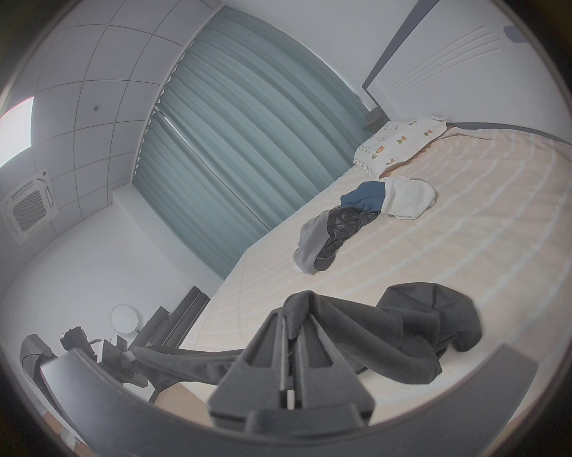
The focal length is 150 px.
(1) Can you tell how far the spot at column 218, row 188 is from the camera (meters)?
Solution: 1.87 m
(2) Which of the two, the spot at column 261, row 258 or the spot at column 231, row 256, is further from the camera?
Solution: The spot at column 231, row 256
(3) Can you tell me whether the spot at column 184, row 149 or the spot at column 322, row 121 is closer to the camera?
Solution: The spot at column 322, row 121
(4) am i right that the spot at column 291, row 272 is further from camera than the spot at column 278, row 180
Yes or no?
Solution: No
